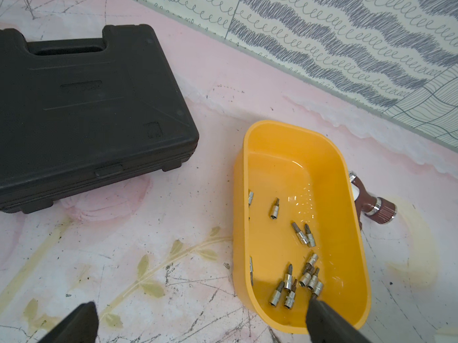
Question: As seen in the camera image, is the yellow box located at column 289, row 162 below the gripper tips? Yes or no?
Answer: No

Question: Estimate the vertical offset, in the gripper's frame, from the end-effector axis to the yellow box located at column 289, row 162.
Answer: Down: 1.8 inches

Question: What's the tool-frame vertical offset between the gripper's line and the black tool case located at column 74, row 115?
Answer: Up: 1.8 inches

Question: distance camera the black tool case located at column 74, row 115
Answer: ~9.4 inches

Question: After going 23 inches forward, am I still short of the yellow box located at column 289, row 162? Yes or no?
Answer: No

